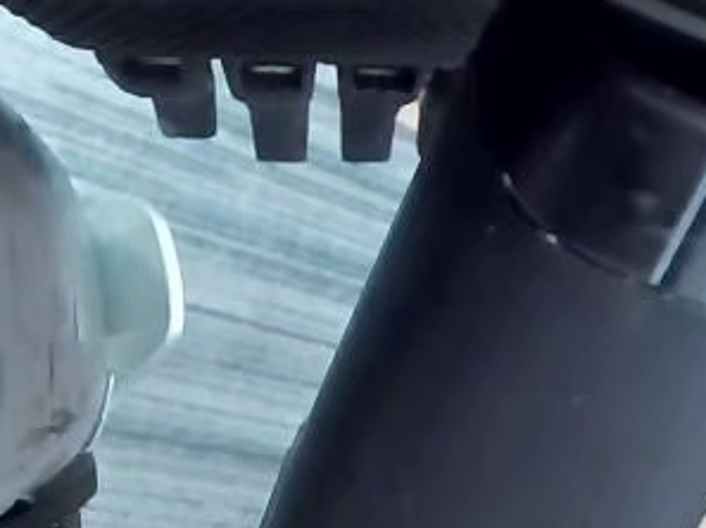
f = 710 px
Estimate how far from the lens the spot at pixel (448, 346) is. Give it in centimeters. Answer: 4.7 cm.
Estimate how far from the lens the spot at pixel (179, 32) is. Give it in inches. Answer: 3.0 in.
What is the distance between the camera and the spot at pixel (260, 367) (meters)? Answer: 0.501 m.
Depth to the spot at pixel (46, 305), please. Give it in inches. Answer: 4.0 in.
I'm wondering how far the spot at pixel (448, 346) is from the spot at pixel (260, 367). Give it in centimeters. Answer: 46.4 cm.
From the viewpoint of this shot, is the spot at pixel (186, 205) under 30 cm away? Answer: Nope.
